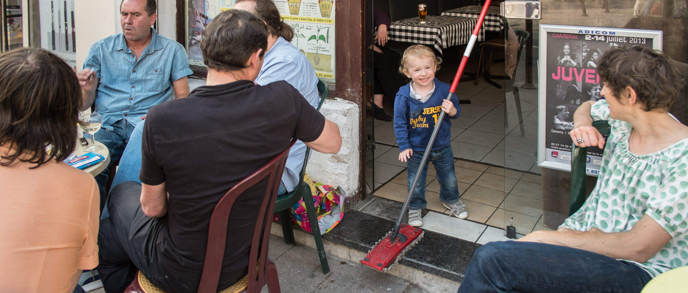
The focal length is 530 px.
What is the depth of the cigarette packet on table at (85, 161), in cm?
221.5
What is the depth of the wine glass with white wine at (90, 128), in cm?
241.4
